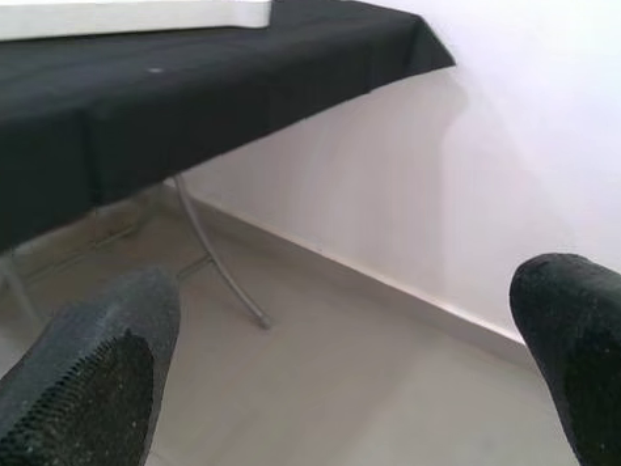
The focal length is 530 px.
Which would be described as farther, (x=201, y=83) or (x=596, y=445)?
(x=201, y=83)

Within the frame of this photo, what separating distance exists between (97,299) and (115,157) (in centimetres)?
41.7

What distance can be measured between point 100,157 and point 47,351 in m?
0.417

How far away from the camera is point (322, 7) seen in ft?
2.836

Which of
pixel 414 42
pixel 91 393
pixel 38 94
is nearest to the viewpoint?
pixel 91 393

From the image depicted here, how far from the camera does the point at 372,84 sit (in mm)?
792

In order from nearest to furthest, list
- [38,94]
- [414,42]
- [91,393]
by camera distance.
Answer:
[91,393]
[38,94]
[414,42]

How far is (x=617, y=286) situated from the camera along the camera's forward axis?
0.079m

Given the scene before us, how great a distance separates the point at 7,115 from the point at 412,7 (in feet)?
2.405

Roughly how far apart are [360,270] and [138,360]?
1.163 meters

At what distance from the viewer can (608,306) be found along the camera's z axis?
0.250 feet

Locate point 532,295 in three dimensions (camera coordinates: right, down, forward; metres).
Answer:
(0.040, 0.011, 0.095)

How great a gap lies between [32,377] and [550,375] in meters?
0.078

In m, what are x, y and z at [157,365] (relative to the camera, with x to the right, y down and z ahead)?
(-0.024, 0.021, 0.085)

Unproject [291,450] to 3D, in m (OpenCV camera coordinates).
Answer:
(-0.032, 0.371, 0.904)

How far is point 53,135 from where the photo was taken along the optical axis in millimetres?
410

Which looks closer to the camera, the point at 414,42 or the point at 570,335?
the point at 570,335

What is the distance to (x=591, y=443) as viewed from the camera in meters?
0.078

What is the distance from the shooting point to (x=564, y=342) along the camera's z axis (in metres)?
0.084

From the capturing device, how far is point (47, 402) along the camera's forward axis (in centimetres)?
6.1

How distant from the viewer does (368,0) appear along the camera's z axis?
3.140 feet

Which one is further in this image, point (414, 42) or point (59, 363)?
point (414, 42)
